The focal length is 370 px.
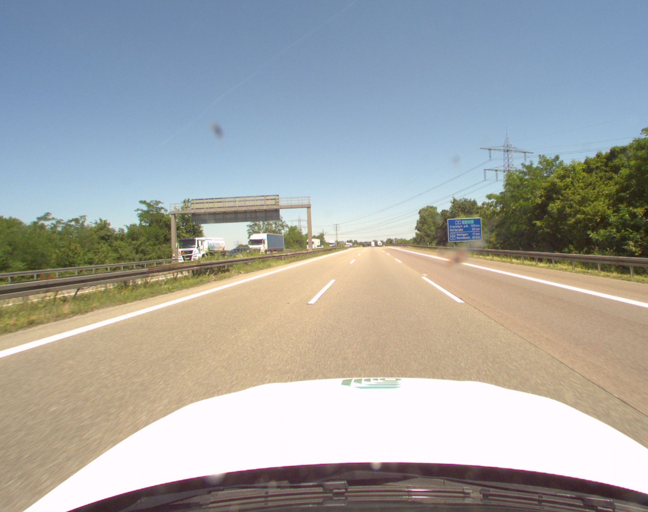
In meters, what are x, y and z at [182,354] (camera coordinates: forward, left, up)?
(5.49, 1.92, -1.33)

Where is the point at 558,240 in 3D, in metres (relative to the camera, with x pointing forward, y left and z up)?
(25.36, -17.39, 1.14)

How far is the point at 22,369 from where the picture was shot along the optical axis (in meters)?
5.29

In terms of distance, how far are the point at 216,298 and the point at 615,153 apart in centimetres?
2977

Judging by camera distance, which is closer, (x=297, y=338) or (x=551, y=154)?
(x=297, y=338)

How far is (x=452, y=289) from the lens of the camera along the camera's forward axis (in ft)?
36.1

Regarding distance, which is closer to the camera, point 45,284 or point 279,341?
point 279,341

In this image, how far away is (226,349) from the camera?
220 inches

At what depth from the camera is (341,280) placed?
14.9 metres

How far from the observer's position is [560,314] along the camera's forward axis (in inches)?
270

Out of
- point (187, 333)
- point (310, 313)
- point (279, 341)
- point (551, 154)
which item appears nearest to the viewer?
point (279, 341)

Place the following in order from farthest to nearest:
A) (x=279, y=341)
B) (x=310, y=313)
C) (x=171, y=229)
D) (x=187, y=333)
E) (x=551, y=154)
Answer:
(x=171, y=229)
(x=551, y=154)
(x=310, y=313)
(x=187, y=333)
(x=279, y=341)

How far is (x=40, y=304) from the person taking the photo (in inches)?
386

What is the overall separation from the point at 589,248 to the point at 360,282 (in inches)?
702

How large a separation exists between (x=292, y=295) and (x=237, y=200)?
143 feet

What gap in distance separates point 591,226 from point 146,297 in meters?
25.3

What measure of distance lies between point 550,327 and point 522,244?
1136 inches

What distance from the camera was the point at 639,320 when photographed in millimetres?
6065

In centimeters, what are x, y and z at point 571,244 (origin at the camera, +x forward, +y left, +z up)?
(2437, -1771, 82)

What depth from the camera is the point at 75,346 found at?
6.26 m

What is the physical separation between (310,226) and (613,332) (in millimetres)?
46230

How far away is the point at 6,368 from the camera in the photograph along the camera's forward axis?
17.4 feet

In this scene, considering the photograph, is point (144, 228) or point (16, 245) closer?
point (16, 245)
